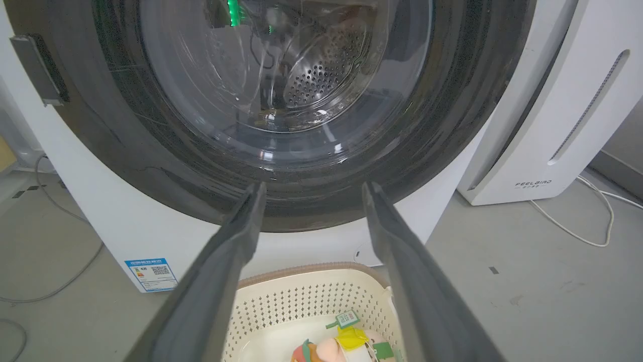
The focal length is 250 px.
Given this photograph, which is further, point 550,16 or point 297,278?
point 550,16

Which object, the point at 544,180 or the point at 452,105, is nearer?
the point at 452,105

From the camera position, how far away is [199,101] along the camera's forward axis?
0.989 feet

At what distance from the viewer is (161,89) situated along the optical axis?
26.9cm

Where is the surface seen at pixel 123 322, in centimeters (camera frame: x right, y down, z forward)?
(-38.7, 29.4, 46.7)

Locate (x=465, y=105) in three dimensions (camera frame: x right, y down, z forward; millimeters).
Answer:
(177, -83, 292)

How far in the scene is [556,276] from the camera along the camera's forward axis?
0.604 m

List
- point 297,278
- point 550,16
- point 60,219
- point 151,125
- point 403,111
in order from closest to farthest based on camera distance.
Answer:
point 151,125 → point 403,111 → point 297,278 → point 550,16 → point 60,219

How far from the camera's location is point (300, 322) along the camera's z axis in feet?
1.563

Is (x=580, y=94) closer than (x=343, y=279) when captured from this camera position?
No

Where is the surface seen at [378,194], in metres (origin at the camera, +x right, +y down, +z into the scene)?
(0.022, 0.007, 0.089)

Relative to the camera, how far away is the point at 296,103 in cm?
35.0

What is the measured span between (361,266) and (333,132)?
9.15 inches

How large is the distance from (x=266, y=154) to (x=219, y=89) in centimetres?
10.4

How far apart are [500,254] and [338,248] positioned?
493 millimetres

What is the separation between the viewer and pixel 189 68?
0.280 metres

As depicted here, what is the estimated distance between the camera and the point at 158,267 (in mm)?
440

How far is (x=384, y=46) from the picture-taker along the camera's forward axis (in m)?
0.307

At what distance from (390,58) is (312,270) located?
349 mm

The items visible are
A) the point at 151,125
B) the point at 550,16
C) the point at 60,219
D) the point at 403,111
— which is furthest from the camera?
the point at 60,219

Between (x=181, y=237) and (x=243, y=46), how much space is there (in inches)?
12.27

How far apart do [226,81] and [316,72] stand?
0.116 meters

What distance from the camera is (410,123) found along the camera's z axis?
1.030ft
